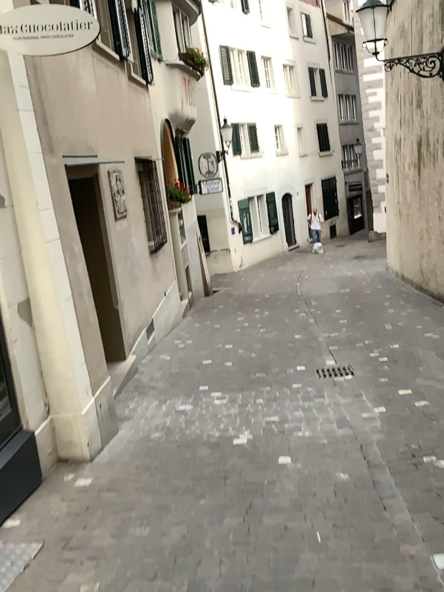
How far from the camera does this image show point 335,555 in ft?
9.84

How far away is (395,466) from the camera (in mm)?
3955

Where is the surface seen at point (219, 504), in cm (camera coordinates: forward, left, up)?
(364, 2, -111)

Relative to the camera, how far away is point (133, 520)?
3.52 meters

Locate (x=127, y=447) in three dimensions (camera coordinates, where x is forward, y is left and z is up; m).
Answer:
(4.66, 0.64, -1.04)

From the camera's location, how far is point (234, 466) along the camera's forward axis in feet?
13.7

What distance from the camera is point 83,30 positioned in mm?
4005

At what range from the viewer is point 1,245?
4060 millimetres

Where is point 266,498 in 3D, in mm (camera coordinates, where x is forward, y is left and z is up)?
(3680, -241, -1095)

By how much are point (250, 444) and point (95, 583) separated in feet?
5.96

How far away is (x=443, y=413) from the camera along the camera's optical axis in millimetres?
4743

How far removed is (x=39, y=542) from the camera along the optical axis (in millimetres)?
3342

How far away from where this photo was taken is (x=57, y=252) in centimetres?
442
